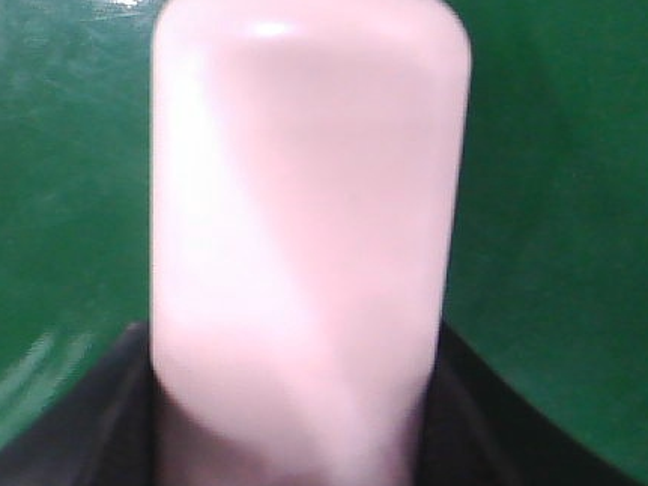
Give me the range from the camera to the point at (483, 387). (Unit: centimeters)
10.1 cm
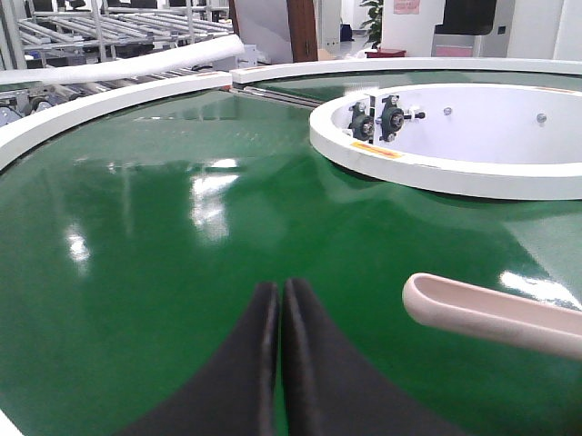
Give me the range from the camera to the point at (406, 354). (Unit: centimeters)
32.6 cm
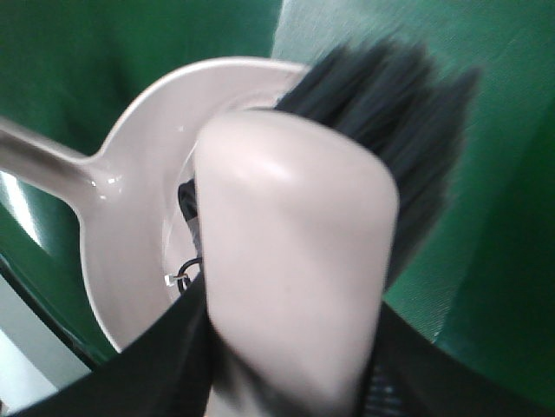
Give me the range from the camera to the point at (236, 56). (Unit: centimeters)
28.4 cm
